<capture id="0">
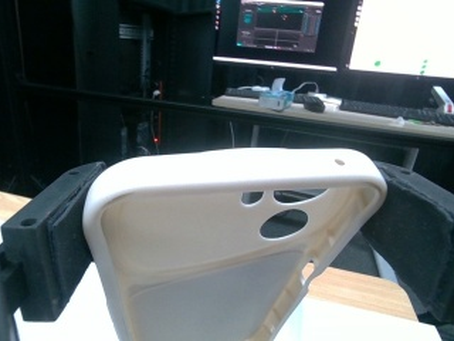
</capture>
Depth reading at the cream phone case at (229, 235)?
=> approximately 9.0cm
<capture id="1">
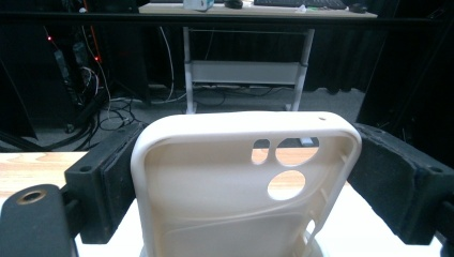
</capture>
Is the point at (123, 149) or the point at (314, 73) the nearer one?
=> the point at (123, 149)
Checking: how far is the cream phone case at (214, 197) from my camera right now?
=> approximately 9.3cm
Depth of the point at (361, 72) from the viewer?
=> approximately 197.0cm
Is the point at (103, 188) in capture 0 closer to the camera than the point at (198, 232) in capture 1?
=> yes
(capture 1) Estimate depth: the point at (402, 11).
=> approximately 86.1cm
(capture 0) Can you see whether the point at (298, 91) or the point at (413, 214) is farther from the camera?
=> the point at (298, 91)
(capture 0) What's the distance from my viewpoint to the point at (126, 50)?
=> approximately 183.9cm
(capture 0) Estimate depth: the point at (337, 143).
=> approximately 162.5cm
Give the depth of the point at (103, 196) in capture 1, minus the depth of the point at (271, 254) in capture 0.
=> -3.1cm
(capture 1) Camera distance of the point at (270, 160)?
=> approximately 8.9cm
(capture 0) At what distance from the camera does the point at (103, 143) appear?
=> approximately 154.4cm
